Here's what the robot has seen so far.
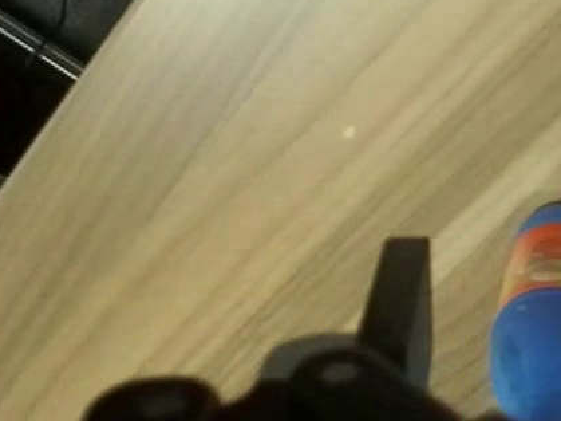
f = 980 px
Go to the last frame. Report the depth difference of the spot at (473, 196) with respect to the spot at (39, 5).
-1.26 meters
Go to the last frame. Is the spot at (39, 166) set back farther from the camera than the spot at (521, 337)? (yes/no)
yes
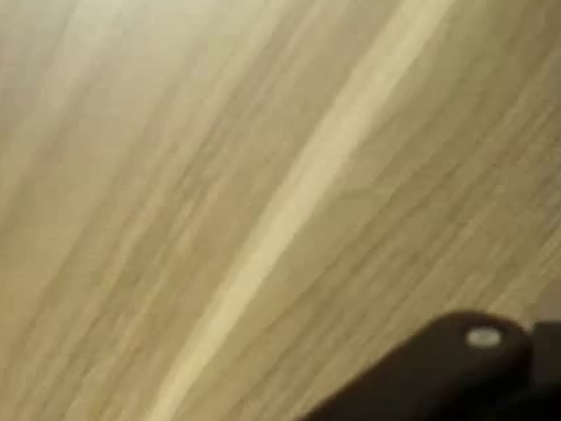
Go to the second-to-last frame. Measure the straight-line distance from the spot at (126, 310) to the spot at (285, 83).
0.11 meters
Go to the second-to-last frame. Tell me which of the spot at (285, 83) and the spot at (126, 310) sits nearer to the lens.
the spot at (285, 83)
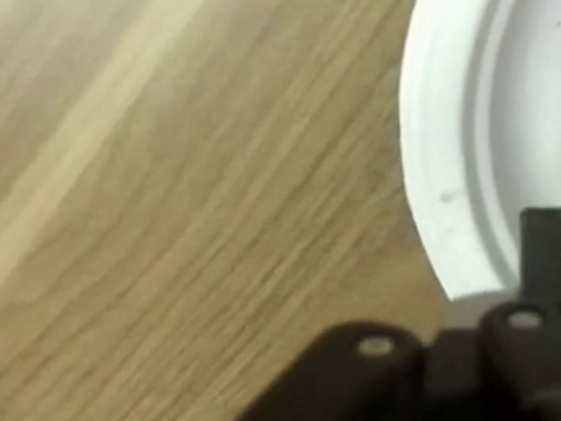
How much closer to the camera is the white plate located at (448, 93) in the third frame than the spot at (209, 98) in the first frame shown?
0.08 meters
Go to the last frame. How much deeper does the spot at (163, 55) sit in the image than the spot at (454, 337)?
0.13 meters
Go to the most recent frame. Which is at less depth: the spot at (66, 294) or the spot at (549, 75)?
the spot at (549, 75)
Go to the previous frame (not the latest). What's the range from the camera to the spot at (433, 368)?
0.11 meters
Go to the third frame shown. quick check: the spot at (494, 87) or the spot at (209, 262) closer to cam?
the spot at (494, 87)
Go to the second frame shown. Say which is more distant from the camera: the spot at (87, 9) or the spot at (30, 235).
the spot at (30, 235)
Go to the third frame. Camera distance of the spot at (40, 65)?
0.27 meters
